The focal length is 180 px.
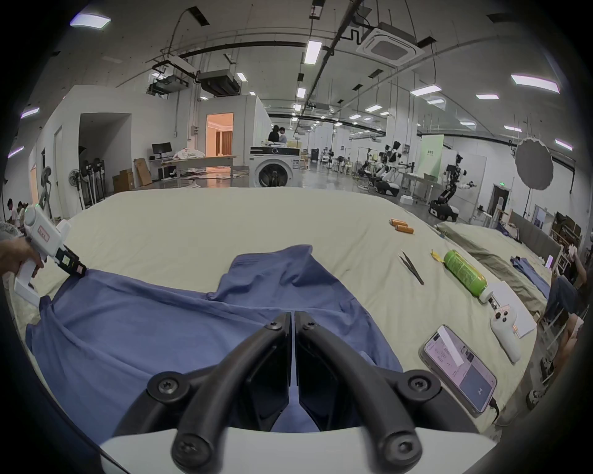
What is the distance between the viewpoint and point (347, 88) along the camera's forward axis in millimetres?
6296

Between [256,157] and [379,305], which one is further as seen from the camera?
[256,157]

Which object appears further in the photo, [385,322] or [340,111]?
[340,111]

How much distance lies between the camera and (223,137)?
6.046 meters

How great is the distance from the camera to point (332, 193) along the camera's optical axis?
973 millimetres

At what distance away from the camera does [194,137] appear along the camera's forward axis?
17.652 feet

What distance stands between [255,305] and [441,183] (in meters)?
5.350

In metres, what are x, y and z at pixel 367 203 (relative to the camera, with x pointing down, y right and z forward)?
(-0.177, 0.371, 0.865)

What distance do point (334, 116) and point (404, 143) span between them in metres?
3.492

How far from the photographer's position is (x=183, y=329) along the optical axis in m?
0.192

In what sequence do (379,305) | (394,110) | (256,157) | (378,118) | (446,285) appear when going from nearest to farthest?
(379,305)
(446,285)
(256,157)
(394,110)
(378,118)

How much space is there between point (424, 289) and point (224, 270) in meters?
0.411

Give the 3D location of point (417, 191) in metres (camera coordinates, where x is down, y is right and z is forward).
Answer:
(-1.549, 4.053, 4.877)

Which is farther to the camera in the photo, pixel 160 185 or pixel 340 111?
pixel 340 111

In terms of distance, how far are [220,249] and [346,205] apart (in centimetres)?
59.7

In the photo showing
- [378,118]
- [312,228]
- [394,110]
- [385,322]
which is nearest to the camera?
[385,322]

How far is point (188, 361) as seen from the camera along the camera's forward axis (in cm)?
15.4

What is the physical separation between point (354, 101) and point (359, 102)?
258mm

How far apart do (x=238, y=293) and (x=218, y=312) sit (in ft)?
0.155

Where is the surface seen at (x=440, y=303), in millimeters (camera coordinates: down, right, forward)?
(131, 283, 254)

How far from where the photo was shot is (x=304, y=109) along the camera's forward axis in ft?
21.492

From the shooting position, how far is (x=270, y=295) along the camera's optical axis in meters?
0.271

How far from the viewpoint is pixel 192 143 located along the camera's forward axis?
5336 millimetres
